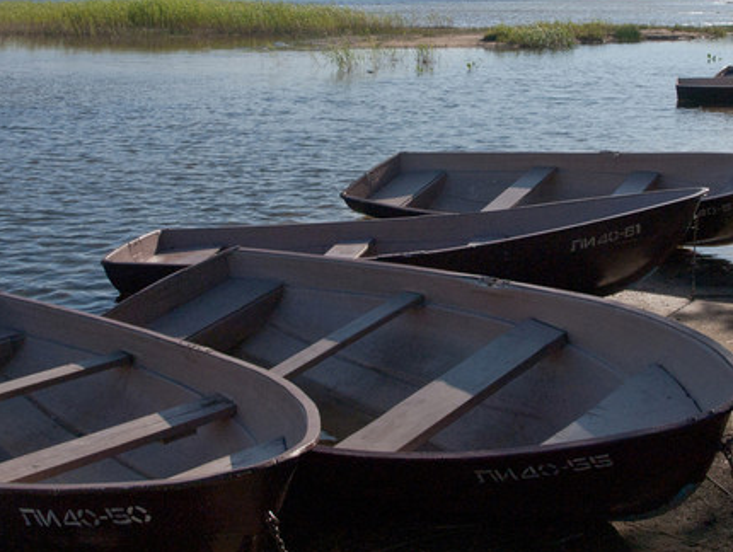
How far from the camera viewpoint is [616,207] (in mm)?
7840

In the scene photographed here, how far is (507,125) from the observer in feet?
64.8

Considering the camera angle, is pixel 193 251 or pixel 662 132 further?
pixel 662 132

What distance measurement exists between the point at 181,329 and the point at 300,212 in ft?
19.3

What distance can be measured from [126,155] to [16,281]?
7.04 meters

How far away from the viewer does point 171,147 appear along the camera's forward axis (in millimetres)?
17027

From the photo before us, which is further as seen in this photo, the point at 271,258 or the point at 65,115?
the point at 65,115

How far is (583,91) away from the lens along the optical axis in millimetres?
25519

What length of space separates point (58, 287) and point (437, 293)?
480 cm

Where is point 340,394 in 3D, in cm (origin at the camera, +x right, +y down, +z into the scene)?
(-15, 69, 579)

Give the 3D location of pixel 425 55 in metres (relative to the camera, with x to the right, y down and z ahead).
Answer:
(2.02, -7.61, 31.78)

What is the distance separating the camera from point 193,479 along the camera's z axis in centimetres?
363

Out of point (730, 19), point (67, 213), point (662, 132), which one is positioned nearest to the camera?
point (67, 213)

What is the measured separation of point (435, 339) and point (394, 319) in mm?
310

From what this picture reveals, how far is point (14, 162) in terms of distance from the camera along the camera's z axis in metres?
15.8

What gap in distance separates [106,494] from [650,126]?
57.3 ft

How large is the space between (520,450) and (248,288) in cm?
330

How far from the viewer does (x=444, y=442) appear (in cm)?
497

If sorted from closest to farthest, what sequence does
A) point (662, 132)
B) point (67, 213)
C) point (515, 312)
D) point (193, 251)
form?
point (515, 312)
point (193, 251)
point (67, 213)
point (662, 132)

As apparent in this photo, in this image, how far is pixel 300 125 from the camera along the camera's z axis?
63.5 feet

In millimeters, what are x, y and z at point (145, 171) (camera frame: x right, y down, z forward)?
(-3413, -1662, 14936)

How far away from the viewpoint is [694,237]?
8769 millimetres

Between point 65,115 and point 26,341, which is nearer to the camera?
point 26,341
